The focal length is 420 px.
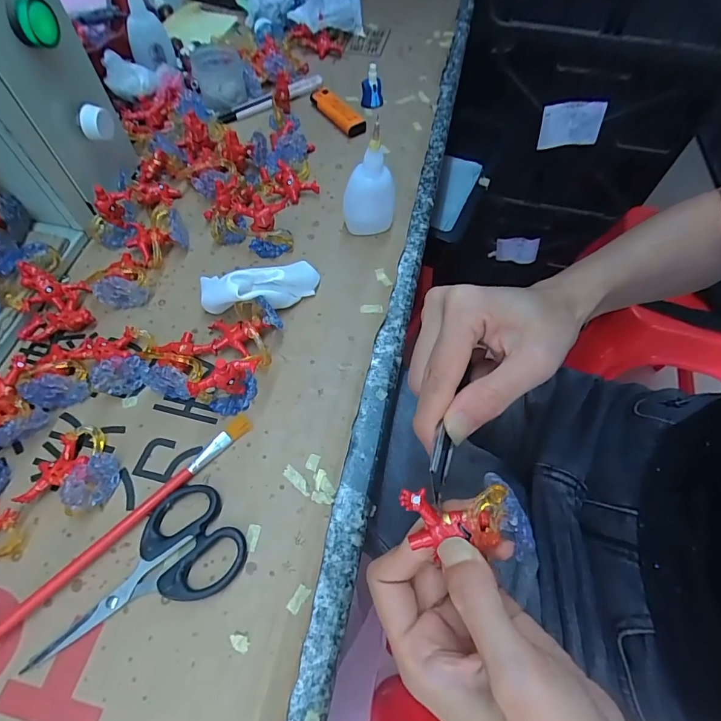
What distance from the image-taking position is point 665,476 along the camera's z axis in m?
0.310

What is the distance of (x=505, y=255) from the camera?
3.604 ft

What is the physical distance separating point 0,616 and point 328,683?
0.193 metres

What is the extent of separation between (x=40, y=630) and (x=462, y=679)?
23.8 cm

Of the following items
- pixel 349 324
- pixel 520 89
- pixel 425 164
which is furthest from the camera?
pixel 520 89

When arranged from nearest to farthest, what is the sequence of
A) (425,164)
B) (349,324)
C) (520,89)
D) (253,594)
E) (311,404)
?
(253,594)
(311,404)
(349,324)
(425,164)
(520,89)

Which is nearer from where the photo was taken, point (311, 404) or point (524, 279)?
point (311, 404)

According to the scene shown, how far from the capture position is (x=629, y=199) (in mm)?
899

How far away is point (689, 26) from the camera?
627mm

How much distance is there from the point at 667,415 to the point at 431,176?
0.319m

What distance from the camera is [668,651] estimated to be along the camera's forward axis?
27.4 centimetres

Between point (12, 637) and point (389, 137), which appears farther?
point (389, 137)

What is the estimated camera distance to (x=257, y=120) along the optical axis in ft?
1.592

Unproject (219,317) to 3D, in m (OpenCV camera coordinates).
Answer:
(-0.116, -0.035, 0.348)

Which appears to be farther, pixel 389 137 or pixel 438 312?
pixel 389 137

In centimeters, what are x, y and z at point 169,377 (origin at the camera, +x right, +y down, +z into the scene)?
(-13.2, 1.2, 29.3)

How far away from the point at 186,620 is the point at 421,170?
0.440 m

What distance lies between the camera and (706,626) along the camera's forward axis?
26.3 centimetres

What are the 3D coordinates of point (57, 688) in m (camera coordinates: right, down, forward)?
(-0.165, 0.179, 0.230)

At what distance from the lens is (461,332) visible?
21.0cm

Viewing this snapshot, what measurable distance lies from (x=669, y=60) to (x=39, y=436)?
96.2 cm

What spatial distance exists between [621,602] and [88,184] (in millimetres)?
536

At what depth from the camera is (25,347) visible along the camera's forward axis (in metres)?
0.338
